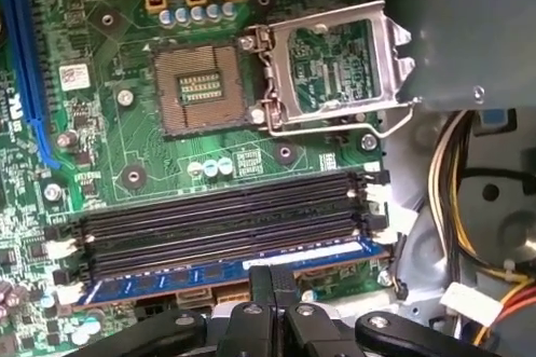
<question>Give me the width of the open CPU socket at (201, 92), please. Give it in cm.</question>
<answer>3.9 centimetres</answer>
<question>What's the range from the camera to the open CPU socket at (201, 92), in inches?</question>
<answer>8.1 inches</answer>
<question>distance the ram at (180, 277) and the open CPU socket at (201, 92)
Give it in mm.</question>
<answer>87 millimetres</answer>
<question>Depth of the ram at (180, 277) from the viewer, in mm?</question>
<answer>186 millimetres</answer>
